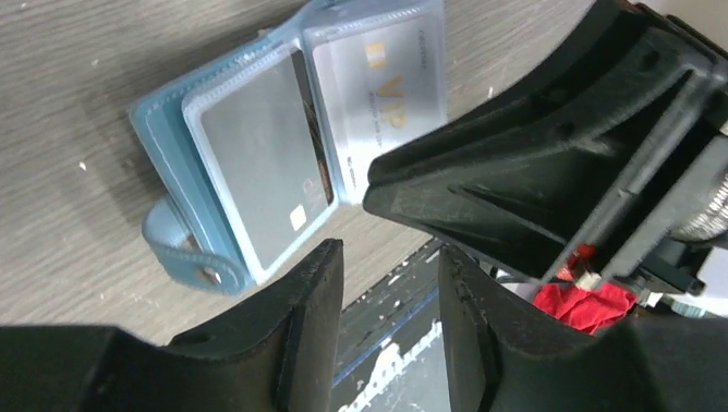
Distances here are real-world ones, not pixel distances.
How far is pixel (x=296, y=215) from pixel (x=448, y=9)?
5.7 in.
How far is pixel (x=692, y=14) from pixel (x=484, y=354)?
6.2 in.
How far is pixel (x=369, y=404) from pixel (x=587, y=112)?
13.2 in.
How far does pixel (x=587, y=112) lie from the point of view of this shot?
5.7 in.
